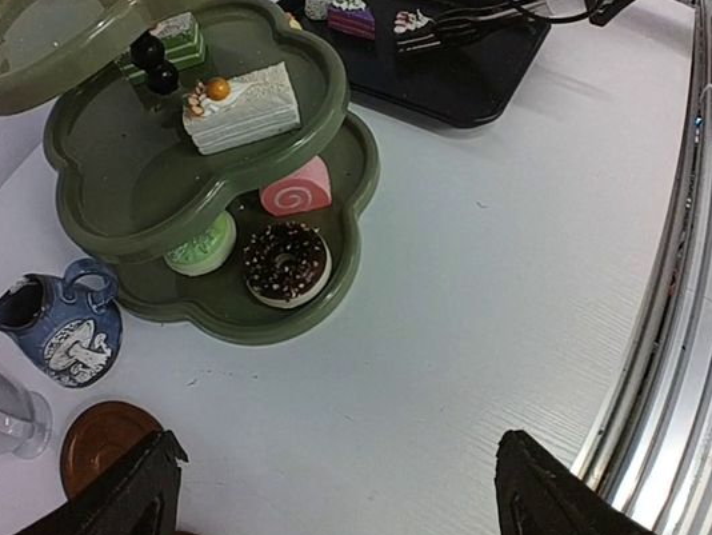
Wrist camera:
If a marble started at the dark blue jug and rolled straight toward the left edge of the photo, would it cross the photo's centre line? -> No
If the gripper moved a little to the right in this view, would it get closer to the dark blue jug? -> No
